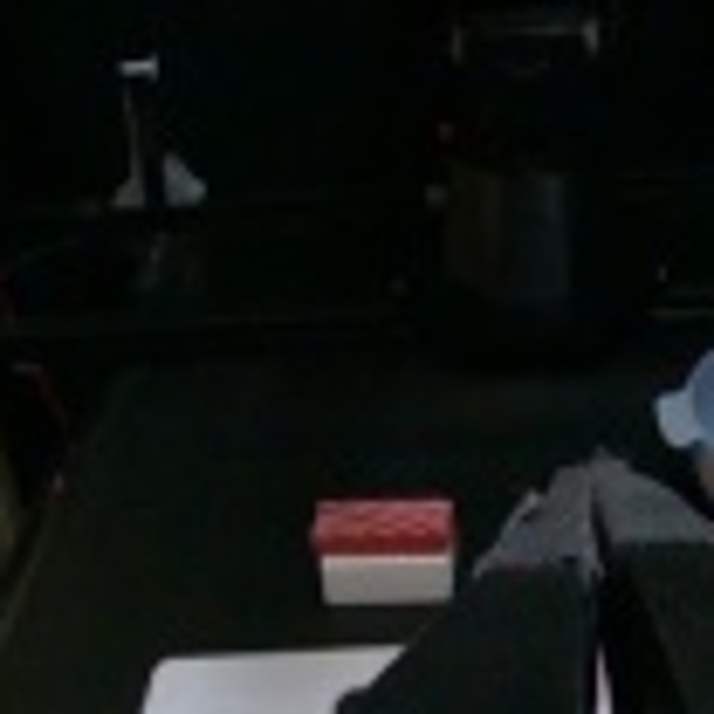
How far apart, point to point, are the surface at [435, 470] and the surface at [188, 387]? About 18.6 centimeters, straight-line.
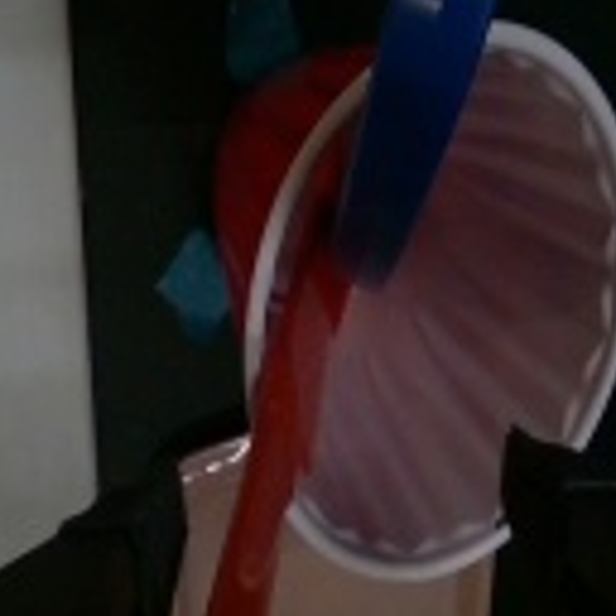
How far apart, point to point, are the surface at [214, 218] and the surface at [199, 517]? About 8.7 centimeters, straight-line.
